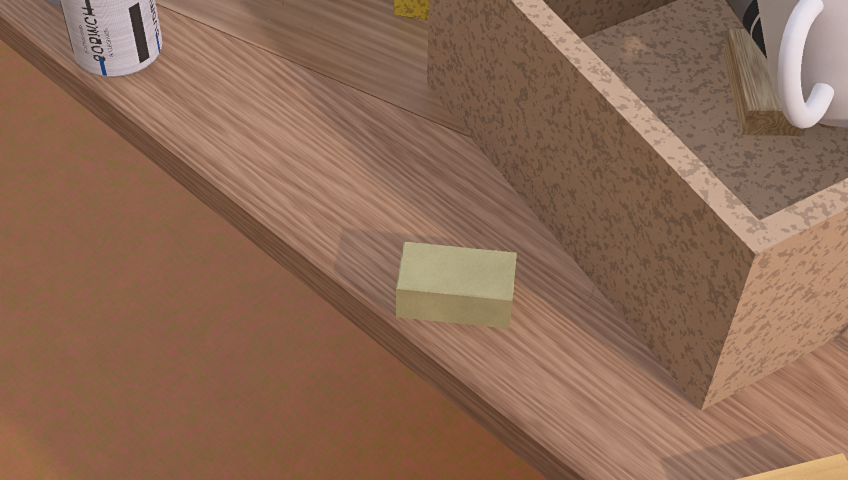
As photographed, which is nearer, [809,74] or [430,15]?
[809,74]

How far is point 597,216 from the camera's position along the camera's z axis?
62.9cm

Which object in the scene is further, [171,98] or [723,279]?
[171,98]

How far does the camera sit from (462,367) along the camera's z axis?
0.628m

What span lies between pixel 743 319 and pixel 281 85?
32.2cm

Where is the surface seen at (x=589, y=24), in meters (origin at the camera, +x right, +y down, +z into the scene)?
(0.101, -0.131, 0.774)

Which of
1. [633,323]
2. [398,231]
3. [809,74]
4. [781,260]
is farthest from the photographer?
[398,231]

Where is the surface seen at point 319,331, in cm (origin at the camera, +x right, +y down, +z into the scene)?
(-11.3, 9.9, 137.5)

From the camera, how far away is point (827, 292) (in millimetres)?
593

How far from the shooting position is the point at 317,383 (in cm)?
133.3

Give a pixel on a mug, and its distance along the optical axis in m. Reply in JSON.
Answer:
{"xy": [816, 58], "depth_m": 0.585}

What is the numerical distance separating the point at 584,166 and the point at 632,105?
5.4 cm

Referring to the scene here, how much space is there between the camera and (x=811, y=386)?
62.5 cm

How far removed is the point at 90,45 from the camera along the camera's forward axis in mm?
733

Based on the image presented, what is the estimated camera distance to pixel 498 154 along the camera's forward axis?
0.703 m

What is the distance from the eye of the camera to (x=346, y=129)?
0.732m

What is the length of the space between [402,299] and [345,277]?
4.3 centimetres

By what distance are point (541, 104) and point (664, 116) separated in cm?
13.0
